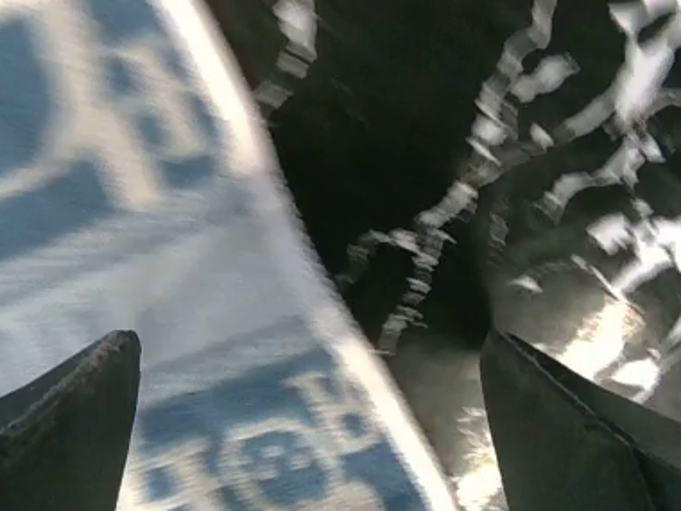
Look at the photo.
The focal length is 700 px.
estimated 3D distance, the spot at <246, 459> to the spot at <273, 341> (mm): 32
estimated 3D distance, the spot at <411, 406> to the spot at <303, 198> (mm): 54
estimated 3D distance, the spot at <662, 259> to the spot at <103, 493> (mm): 121
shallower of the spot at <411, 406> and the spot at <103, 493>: spot at <103, 493>
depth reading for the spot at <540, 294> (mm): 153
